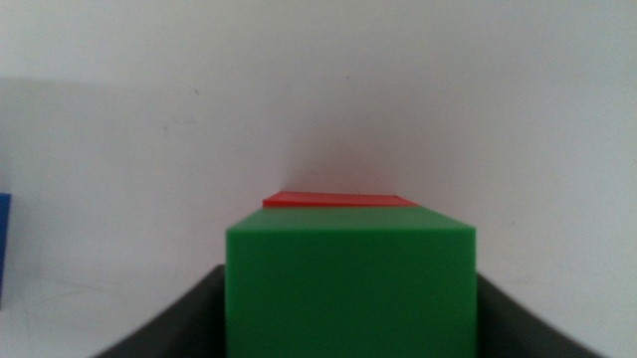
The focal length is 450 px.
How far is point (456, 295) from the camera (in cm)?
9.3
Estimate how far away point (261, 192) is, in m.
0.189
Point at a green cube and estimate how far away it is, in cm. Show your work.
Pixel: (350, 277)
Opposite edges: (226, 282), (475, 282)
Size in the image = 475 - 226 = 249 px
True size ≈ 5.1 cm
Depth = focal length * true size / size in the image = 450 * 5.1 / 249 = 9.2 cm
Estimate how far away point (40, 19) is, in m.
0.188
